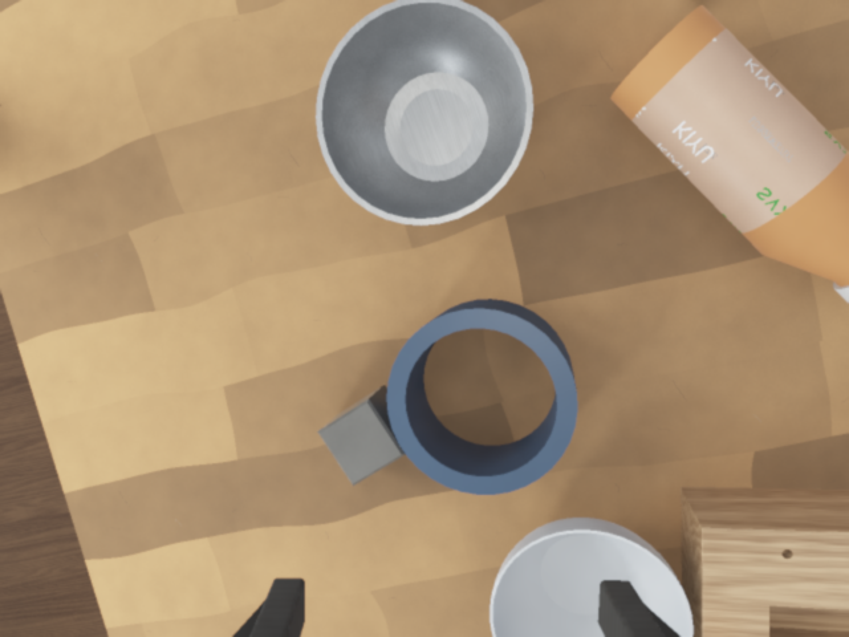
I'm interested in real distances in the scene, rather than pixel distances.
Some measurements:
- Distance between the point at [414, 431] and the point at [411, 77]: 190 mm
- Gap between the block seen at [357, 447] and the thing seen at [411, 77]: 96 mm
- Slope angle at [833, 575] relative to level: 0 degrees
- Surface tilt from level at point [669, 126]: 53 degrees
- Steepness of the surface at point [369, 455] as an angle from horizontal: 0 degrees
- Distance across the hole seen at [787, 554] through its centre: 5 mm
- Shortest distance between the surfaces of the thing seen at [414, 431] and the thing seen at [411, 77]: 44 mm
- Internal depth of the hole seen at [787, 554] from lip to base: 5 mm
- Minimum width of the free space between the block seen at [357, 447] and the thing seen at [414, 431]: 6 mm
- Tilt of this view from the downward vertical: 14 degrees
